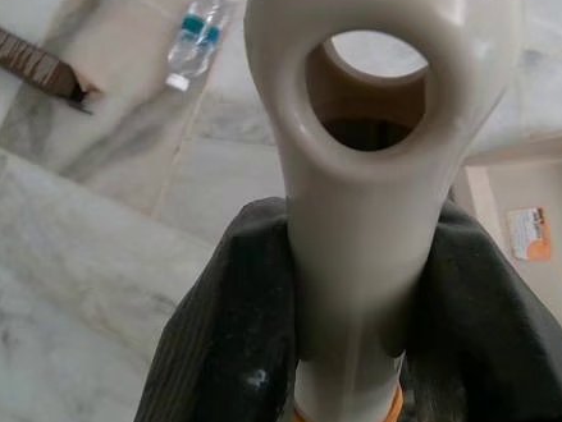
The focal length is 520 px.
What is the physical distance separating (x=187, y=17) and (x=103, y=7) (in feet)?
0.471

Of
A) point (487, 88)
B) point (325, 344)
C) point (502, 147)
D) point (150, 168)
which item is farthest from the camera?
point (150, 168)

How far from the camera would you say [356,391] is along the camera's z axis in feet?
0.295

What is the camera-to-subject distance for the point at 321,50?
0.065 metres

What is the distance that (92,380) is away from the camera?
707 millimetres

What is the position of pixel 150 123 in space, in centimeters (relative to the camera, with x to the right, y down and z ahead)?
(-17.5, -11.9, 70.4)

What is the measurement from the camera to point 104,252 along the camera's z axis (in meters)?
0.710

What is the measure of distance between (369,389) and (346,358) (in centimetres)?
1.2

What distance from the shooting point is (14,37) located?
0.690m

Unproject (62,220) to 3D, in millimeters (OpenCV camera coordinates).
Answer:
(-296, 12, 720)

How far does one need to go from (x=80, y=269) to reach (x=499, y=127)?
0.580 meters

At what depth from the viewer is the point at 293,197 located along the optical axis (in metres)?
0.066

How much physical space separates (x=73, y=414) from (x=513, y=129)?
68.0cm

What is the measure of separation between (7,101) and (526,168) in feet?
2.292

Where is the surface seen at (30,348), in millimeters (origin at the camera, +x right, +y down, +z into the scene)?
(-335, 183, 720)

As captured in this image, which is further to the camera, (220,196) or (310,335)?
(220,196)

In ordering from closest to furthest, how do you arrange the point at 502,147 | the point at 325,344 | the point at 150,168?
the point at 325,344, the point at 502,147, the point at 150,168

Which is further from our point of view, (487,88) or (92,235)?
(92,235)

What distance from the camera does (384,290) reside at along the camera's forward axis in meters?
0.070

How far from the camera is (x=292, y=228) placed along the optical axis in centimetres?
7.0

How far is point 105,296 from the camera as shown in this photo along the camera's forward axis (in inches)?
27.89

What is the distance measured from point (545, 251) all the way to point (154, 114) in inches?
20.75
